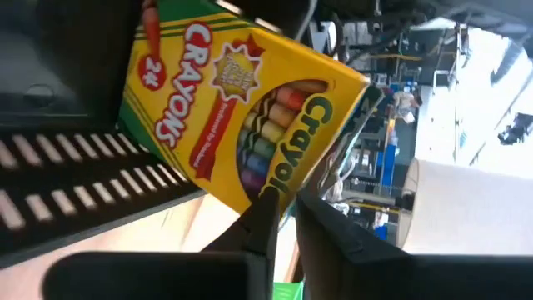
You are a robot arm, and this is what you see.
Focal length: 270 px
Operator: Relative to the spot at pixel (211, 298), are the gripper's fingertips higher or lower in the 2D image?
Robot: Higher.
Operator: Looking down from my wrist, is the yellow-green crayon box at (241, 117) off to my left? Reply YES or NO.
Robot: YES.
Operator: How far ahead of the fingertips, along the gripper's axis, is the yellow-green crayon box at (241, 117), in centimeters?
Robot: 1.6
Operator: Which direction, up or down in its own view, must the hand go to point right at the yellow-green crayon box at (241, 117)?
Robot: up
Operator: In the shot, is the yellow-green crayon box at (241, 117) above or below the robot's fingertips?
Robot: Above.
